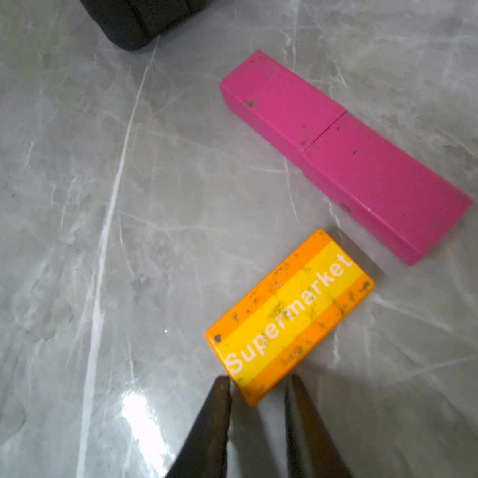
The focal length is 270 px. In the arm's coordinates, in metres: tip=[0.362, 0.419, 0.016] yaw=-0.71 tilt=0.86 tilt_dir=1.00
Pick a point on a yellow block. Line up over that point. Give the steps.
Yellow block: pixel (269, 331)
Where the gripper would land: (259, 391)
Gap right in the image ≈ 0.005 m
Gap up in the image ≈ 0.019 m
Image right, in the arm's axes = (cos(yaw), sin(yaw)) = (cos(-0.71), sin(-0.71)) = (0.758, -0.652)
Image up, in the arm's axes = (-sin(yaw), cos(yaw)) = (0.652, 0.758)
Move = gap right × image right + gap up × image up = 0.005 × (0.758, -0.652) + 0.019 × (0.652, 0.758) = (0.016, 0.011) m
Target = tip + move = (0.362, 0.419) + (0.016, 0.011) = (0.378, 0.430) m
Distance to move = √(0.016² + 0.011²) = 0.019 m
Lined up before the move (within 0.02 m)? 0.019 < 0.02, so yes
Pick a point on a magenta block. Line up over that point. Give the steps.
Magenta block: pixel (402, 201)
Where the gripper would land: (259, 391)
Gap right in the image ≈ 0.055 m
Gap up in the image ≈ 0.062 m
Image right, in the arm's axes = (cos(yaw), sin(yaw)) = (cos(-0.71), sin(-0.71)) = (0.758, -0.652)
Image up, in the arm's axes = (-sin(yaw), cos(yaw)) = (0.652, 0.758)
Move = gap right × image right + gap up × image up = 0.055 × (0.758, -0.652) + 0.062 × (0.652, 0.758) = (0.082, 0.011) m
Target = tip + move = (0.362, 0.419) + (0.082, 0.011) = (0.444, 0.430) m
Distance to move = √(0.082² + 0.011²) = 0.083 m
Lined up before the move (within 0.02 m)? 0.083 ≥ 0.02, so no
